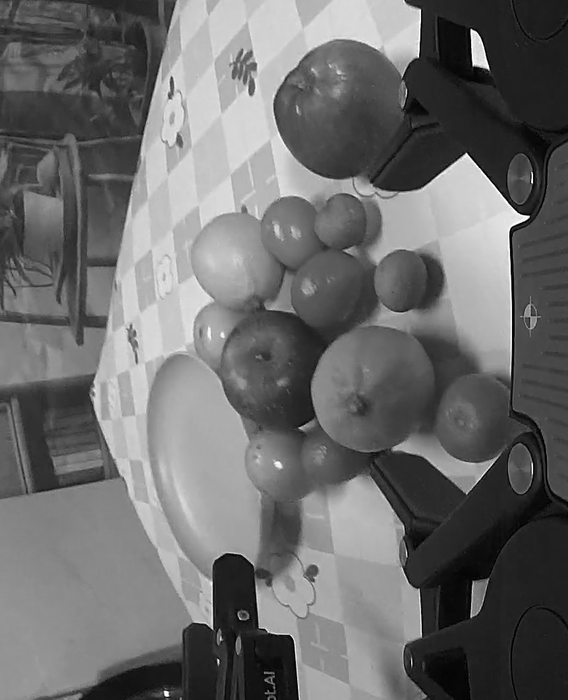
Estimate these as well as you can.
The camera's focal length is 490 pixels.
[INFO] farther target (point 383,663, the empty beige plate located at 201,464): empty beige plate located at 201,464
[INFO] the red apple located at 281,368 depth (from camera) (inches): 10.0
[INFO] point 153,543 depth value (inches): 22.4
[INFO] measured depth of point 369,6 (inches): 8.8
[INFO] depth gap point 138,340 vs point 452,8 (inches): 18.6
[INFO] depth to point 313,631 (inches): 12.8
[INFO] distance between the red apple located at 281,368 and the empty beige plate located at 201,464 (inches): 8.0
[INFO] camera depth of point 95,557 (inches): 45.3
